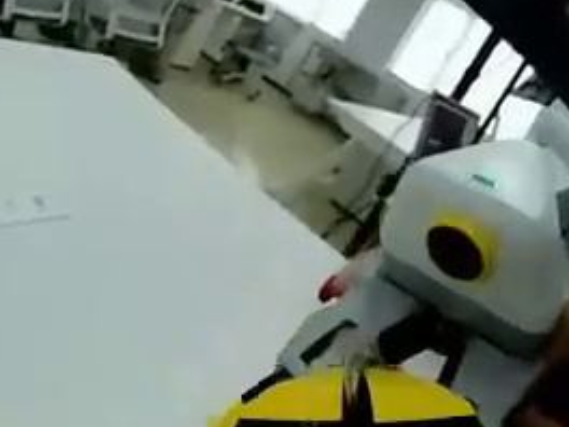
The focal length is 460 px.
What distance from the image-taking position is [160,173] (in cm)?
79.0

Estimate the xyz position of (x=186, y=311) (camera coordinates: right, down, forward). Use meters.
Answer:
(-0.120, 0.120, 0.539)

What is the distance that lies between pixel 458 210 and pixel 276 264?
1.987ft

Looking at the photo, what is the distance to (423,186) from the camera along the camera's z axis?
14.6 cm

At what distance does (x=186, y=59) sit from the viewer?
4.224m

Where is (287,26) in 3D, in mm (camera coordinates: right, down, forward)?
(-2, -2084, 4845)

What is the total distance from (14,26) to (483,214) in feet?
10.770

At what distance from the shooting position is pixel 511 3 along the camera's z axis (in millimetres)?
687

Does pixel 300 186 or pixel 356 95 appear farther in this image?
pixel 356 95

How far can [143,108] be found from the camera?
98.5cm

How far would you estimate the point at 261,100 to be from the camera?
189.14 inches

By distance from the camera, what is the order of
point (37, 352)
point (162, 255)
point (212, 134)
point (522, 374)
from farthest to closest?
point (212, 134) > point (162, 255) > point (37, 352) > point (522, 374)

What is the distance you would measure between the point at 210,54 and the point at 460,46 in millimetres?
2739

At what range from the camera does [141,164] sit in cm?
77.8

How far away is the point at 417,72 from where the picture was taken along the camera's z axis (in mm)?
4683

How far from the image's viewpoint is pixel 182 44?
4.076m

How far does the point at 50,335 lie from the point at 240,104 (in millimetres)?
4083

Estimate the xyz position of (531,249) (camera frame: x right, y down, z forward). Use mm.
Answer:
(74, 12, 124)

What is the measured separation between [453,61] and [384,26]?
0.898 m

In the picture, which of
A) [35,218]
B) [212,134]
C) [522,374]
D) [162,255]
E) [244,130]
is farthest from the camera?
[244,130]

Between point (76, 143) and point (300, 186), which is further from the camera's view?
point (300, 186)

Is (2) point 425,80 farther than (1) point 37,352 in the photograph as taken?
Yes

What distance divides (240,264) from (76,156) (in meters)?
0.316
